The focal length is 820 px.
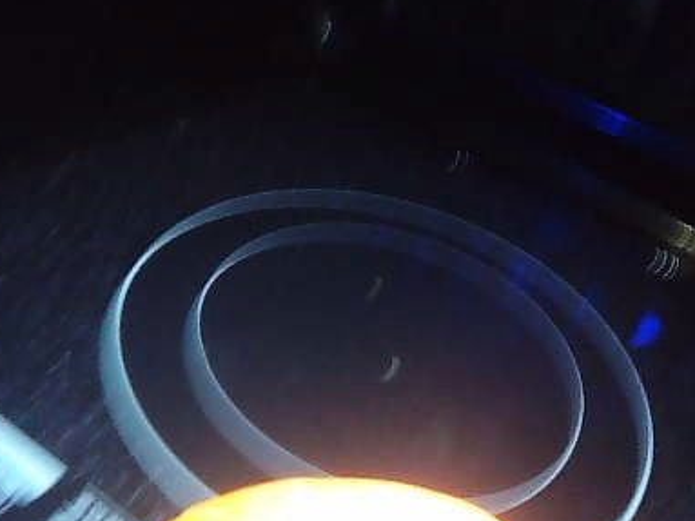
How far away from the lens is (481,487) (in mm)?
216

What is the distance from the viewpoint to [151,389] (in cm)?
21.9

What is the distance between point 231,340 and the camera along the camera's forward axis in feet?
0.790

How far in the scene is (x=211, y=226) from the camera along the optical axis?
0.935 ft

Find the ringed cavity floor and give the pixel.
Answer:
[380,354]

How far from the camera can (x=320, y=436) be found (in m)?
0.218

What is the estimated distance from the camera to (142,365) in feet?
0.739
